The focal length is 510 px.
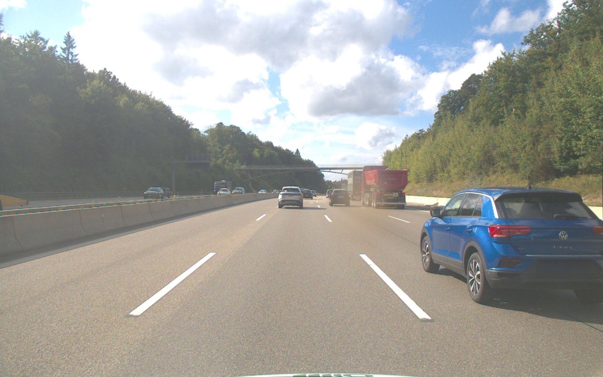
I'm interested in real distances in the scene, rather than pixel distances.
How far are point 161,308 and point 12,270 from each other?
4.33 metres

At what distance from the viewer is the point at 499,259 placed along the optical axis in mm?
6265

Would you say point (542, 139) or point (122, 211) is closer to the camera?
point (122, 211)

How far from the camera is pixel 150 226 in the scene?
19545 mm

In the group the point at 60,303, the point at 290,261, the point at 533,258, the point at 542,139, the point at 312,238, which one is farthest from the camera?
the point at 542,139

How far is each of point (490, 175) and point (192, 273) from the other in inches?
1878

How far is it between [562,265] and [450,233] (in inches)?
120

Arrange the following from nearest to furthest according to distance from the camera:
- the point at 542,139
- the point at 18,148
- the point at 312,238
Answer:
the point at 312,238
the point at 542,139
the point at 18,148

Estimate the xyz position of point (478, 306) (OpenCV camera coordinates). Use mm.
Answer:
(2274, 1522, 6691)

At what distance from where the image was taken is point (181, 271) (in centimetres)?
930

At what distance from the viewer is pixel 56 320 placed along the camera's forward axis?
19.2ft

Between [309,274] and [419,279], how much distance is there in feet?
6.33

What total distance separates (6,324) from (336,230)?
44.8 ft

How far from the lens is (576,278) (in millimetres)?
5185

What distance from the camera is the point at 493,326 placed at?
5.73 m

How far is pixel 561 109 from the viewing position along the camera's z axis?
116ft

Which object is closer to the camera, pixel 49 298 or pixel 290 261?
pixel 49 298

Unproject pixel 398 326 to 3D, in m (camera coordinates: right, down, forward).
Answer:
(1.06, 1.54, 5.81)

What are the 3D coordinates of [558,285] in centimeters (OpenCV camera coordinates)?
(256, 97, 515)

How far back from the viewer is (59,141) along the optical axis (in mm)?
70505

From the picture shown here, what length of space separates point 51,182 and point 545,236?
2716 inches

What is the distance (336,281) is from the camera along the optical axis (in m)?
8.34
